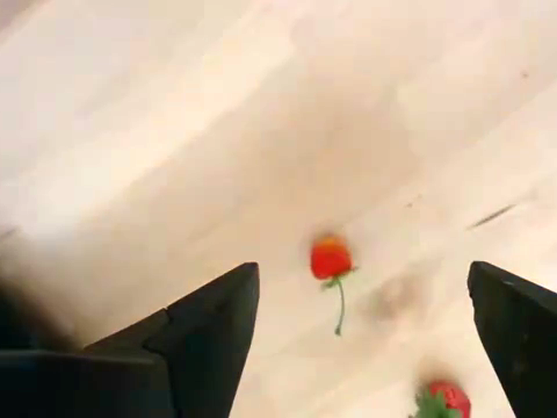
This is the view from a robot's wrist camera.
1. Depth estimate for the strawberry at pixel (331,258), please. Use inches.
Approximately 8.7 inches.
